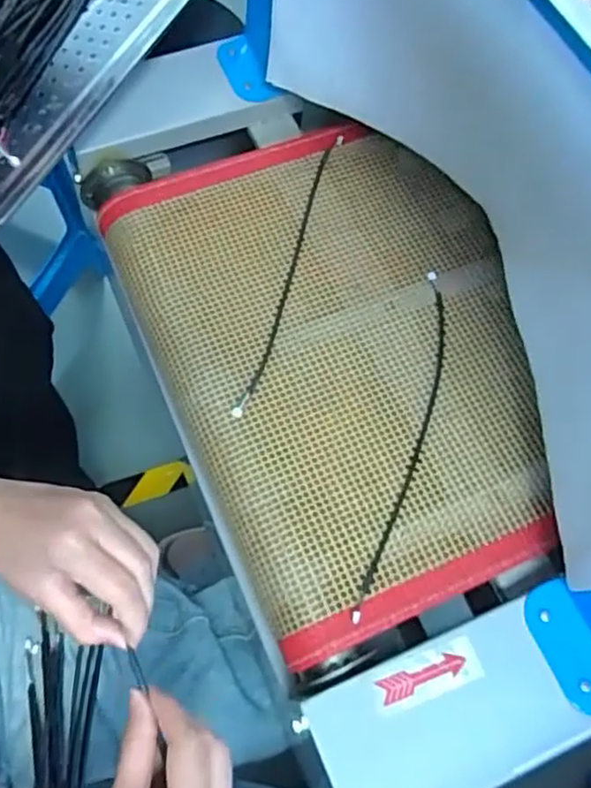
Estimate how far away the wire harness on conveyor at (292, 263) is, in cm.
57.2
